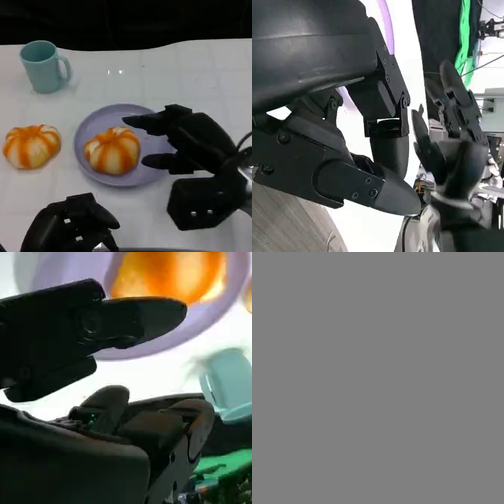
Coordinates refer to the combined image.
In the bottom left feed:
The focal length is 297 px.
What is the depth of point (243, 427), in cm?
96.3
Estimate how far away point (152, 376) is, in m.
0.48
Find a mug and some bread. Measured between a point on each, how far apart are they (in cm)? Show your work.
Mug: at (233, 384), depth ≈ 45.9 cm
Bread: at (171, 264), depth ≈ 23.4 cm
Offset in the image plane ≈ 14.3 cm
Depth offset = 45.9 − 23.4 = 22.5 cm
Straight-line distance = √(offset in the image plane² + depth offset²) = √(14.3² + 22.5²) = 26.7 cm
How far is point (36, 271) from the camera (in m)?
0.20
